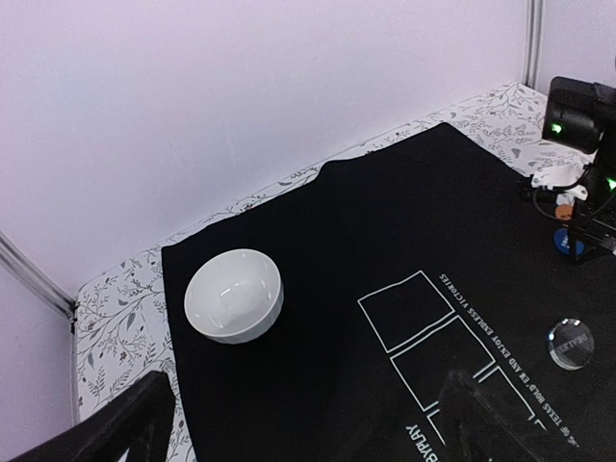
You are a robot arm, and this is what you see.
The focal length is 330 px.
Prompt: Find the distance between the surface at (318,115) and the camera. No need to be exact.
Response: Looks like 0.53 meters.

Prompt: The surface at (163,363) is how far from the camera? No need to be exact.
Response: It's 0.38 meters away.

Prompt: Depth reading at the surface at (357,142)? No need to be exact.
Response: Around 0.60 meters.

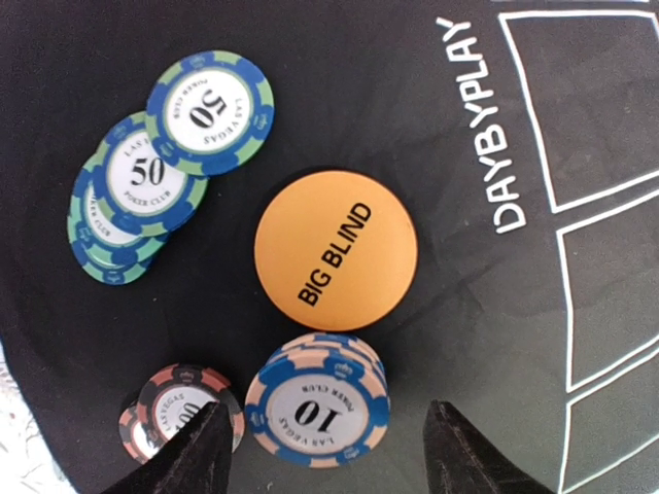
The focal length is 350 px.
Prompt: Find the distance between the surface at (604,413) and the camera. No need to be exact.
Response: Looks like 0.12 meters.

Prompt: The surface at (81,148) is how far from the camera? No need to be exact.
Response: It's 0.10 meters away.

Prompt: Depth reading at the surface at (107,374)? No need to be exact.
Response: Around 0.12 meters.

